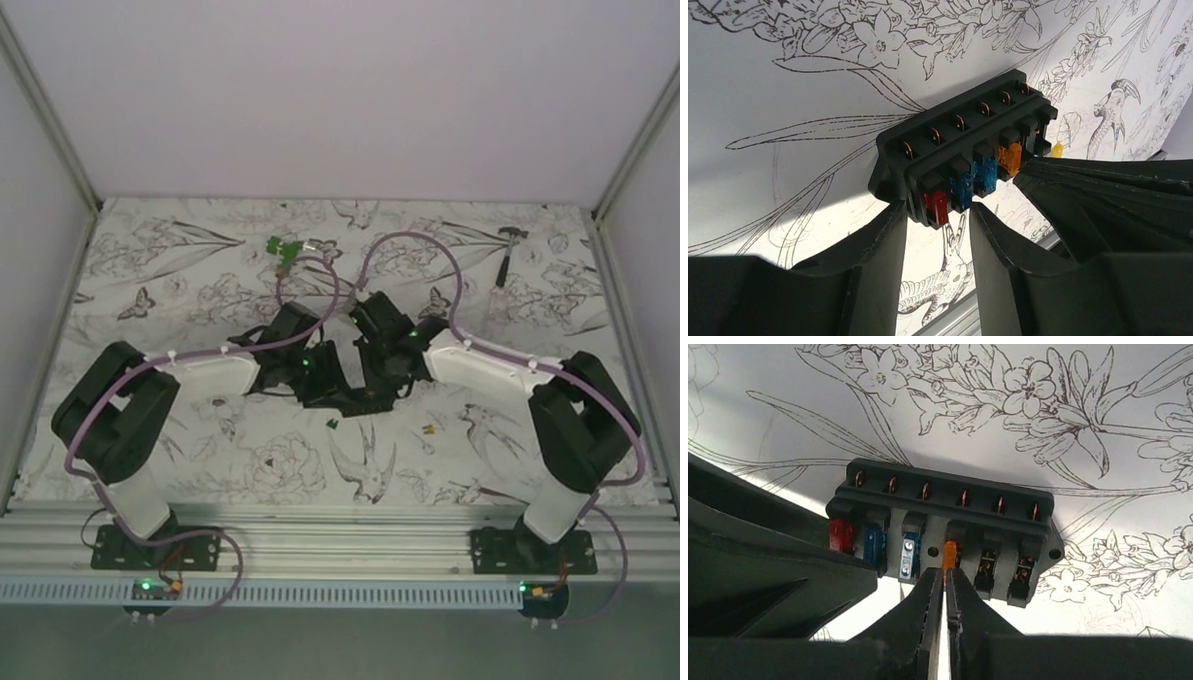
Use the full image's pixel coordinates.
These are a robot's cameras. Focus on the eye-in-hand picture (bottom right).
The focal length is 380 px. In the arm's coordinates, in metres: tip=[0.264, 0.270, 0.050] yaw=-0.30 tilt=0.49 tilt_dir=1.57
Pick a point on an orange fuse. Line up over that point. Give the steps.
Orange fuse: pixel (948, 553)
Where the gripper would land: (941, 558)
Gap right in the picture ≈ 0.004 m
Gap up in the picture ≈ 0.007 m
Picture right, in the arm's axes = (cos(yaw), sin(yaw)) = (cos(-0.30), sin(-0.30)) = (0.955, -0.296)
Picture up, in the arm's axes = (-sin(yaw), cos(yaw)) = (0.296, 0.955)
Move = gap right × picture right + gap up × picture up = 0.004 × (0.955, -0.296) + 0.007 × (0.296, 0.955) = (0.006, 0.006) m
New position = tip + move = (0.264, 0.270) + (0.006, 0.006) = (0.270, 0.276) m
Length of the move = √(0.006² + 0.006²) = 0.008 m
Lined up already (within 0.02 m)? 0.008 < 0.02, so yes
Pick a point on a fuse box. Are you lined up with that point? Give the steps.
Fuse box: pixel (946, 514)
Where the gripper would land: (941, 558)
Gap right in the picture ≈ 0.002 m
Gap up in the picture ≈ 0.020 m
Picture right, in the arm's axes = (cos(yaw), sin(yaw)) = (cos(-0.30), sin(-0.30)) = (0.955, -0.296)
Picture up, in the arm's axes = (-sin(yaw), cos(yaw)) = (0.296, 0.955)
Move = gap right × picture right + gap up × picture up = 0.002 × (0.955, -0.296) + 0.020 × (0.296, 0.955) = (0.008, 0.019) m
New position = tip + move = (0.264, 0.270) + (0.008, 0.019) = (0.272, 0.289) m
Length of the move = √(0.008² + 0.019²) = 0.021 m
Lined up (within 0.02 m)? 0.021 ≥ 0.02, so no
